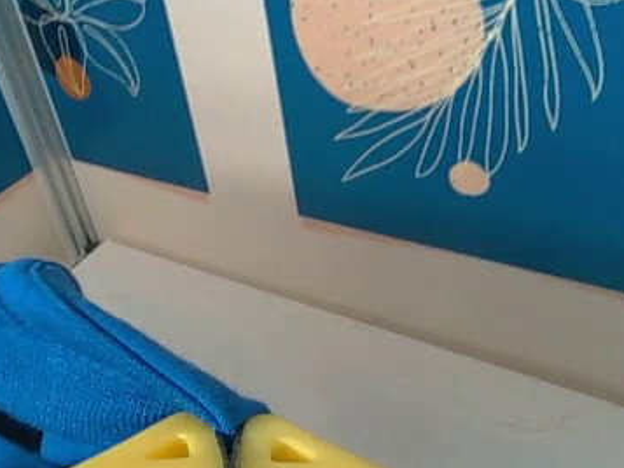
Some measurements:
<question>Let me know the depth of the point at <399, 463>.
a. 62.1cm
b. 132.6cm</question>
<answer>a</answer>
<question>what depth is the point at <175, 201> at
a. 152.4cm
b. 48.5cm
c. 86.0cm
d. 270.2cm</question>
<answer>c</answer>
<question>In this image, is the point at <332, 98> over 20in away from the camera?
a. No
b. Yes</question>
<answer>b</answer>
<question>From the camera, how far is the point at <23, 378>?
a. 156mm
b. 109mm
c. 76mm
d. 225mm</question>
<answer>b</answer>
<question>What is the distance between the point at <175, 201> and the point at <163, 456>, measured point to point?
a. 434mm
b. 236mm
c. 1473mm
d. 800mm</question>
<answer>d</answer>
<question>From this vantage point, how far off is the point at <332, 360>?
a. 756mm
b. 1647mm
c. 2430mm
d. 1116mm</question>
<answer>a</answer>
